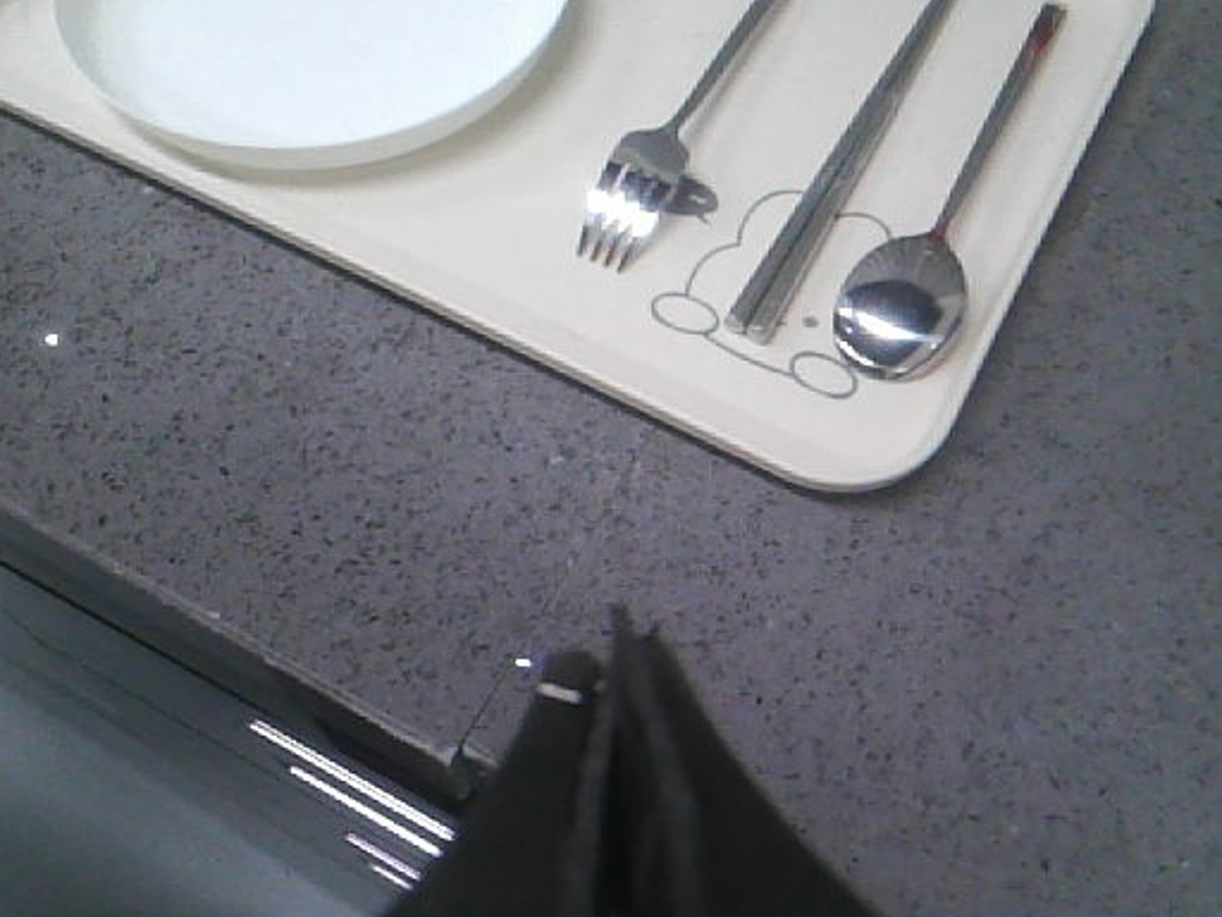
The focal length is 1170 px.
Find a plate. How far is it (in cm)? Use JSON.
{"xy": [275, 17], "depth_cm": 43.1}
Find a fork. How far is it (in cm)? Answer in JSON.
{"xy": [645, 165], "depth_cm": 38.8}
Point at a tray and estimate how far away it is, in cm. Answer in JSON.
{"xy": [466, 225], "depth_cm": 38.4}
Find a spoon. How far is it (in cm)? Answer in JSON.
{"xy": [900, 304], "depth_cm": 35.7}
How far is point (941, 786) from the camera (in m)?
0.29
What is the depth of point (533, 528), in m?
0.33
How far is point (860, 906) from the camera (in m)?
0.07
